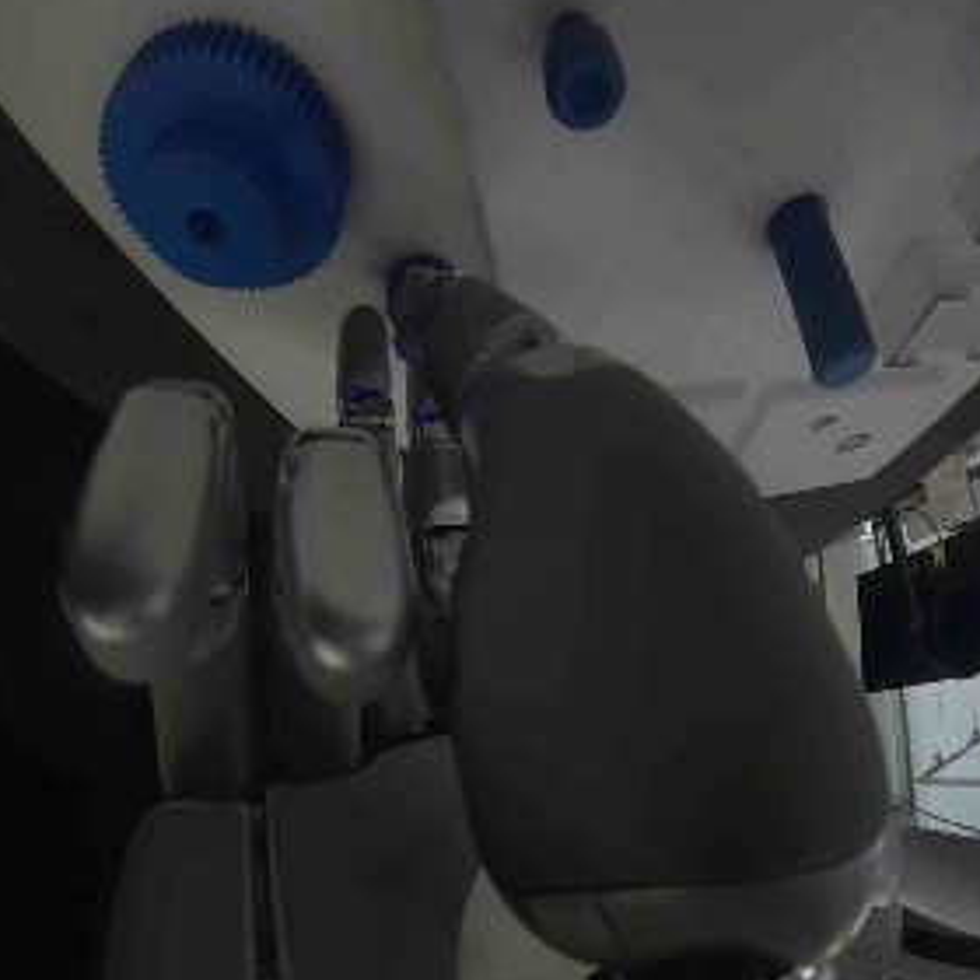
Query: Figure out the length of the short peg.
Result: 18 mm
Query: What depth would a depth sensor at the camera report for the blue gear?
Result: 76 mm
Query: What is the Euclidean distance between the blue gear and the short peg?
Result: 70 mm
